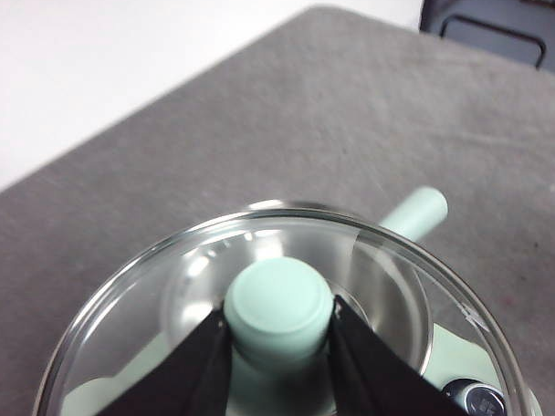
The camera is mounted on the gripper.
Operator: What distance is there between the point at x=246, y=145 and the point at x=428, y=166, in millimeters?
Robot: around 239 millimeters
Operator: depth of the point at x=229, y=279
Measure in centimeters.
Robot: around 18.4 centimeters
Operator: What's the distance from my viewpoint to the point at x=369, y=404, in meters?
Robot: around 0.075 meters
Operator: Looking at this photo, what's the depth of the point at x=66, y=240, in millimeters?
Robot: around 451 millimeters
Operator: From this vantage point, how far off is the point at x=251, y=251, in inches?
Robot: around 7.4 inches
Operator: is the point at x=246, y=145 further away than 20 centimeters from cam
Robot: yes
